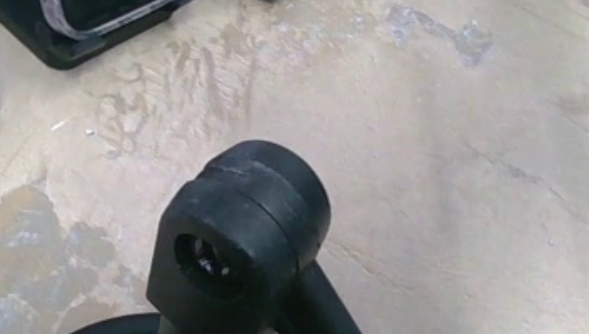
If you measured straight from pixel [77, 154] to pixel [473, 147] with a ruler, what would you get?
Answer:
0.173 m.
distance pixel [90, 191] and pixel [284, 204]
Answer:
0.174 m.
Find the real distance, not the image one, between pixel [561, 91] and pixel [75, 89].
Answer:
0.235 m.
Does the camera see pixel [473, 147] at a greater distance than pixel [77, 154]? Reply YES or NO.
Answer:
YES.
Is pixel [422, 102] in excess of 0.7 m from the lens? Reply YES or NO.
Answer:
NO.
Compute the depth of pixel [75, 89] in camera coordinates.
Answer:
0.293 m.
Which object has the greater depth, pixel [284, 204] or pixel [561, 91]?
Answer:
Pixel [561, 91].
